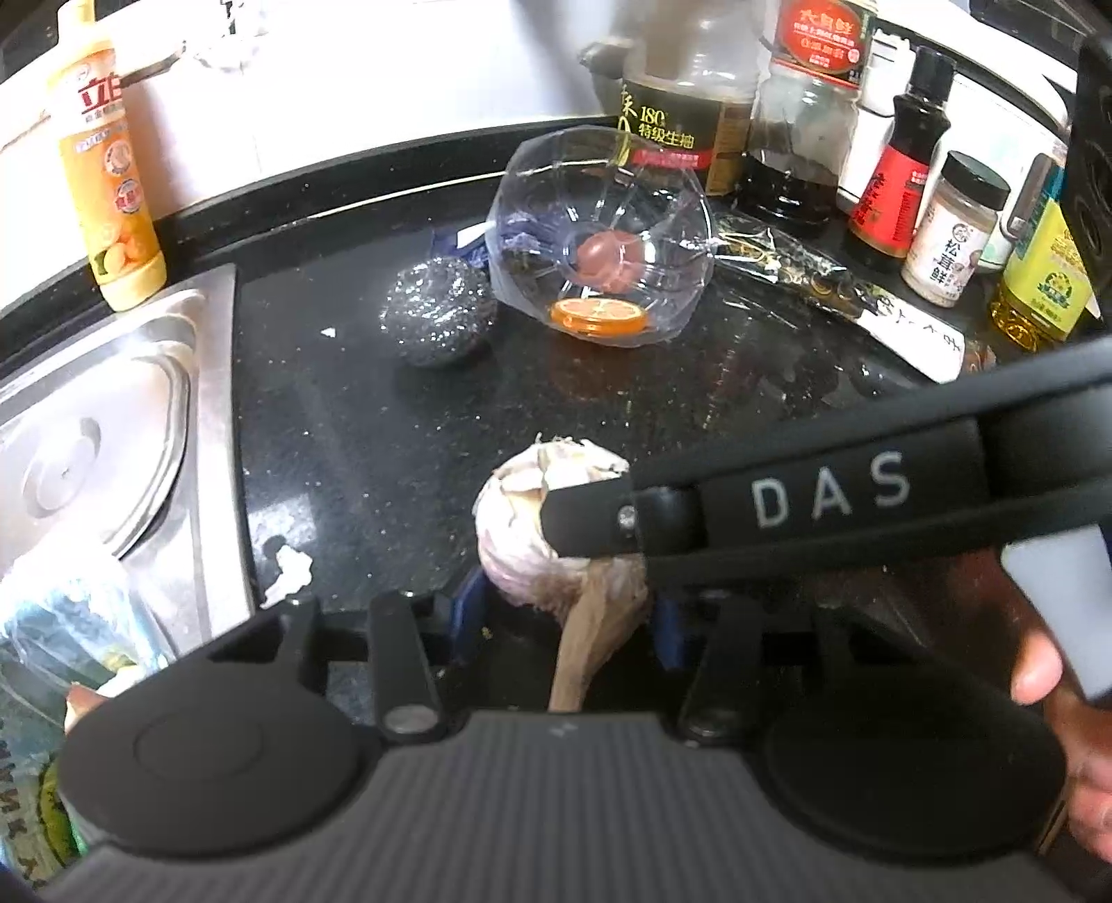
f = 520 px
> Looking at this photo, which side of the steel scourer holds the snack wrapper, left or right?
right
> If a curtain were drawn across the photo starting from the left edge, would the snack wrapper be hidden before the centre is?
no
> Consider two claims. First: the garlic bulb is farther from the lens than the steel scourer. Second: the steel scourer is farther from the lens than the garlic bulb. Which one is wrong, the first claim or the second claim?
the first claim
> Does a band rising from the image's bottom edge touch the garlic bulb before it touches the snack wrapper?
yes
